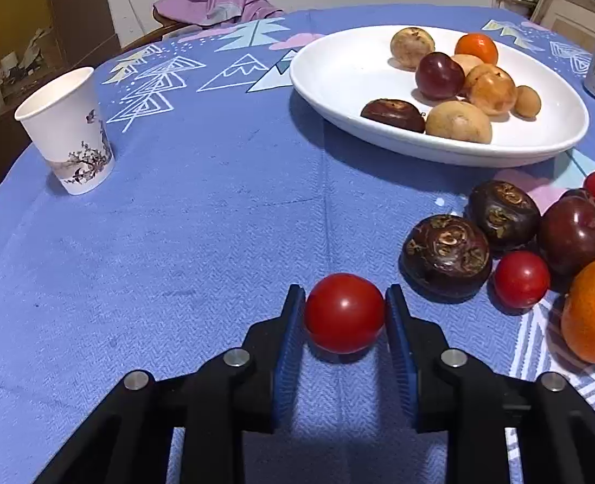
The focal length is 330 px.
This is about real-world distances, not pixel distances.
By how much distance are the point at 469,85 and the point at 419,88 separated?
4.2 cm

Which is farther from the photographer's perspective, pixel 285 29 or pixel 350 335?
pixel 285 29

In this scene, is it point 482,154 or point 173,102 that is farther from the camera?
point 173,102

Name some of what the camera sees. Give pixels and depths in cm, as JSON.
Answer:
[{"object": "red tomato", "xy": [343, 312], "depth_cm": 11.2}, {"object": "white oval plate", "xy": [349, 83], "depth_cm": 26.9}, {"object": "paper cup", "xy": [69, 132], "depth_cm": 19.0}]

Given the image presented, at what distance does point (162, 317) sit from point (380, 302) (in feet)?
0.34

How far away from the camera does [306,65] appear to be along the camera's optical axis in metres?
0.25

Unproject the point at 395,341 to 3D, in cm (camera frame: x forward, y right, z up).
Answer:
(9.6, 2.9, -3.1)

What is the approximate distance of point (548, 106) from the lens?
21.8 centimetres

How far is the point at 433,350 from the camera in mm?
82

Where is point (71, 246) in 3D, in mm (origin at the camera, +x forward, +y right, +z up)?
(192, -157, -6)

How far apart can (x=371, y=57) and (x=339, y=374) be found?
0.30 metres

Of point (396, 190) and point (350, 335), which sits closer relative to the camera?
point (350, 335)

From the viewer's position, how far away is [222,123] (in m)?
0.26

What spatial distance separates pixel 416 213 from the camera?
6.97 inches

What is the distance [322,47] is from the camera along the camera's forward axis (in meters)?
0.28

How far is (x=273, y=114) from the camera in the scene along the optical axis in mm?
261

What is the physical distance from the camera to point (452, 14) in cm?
44.4

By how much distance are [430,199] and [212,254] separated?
0.417ft
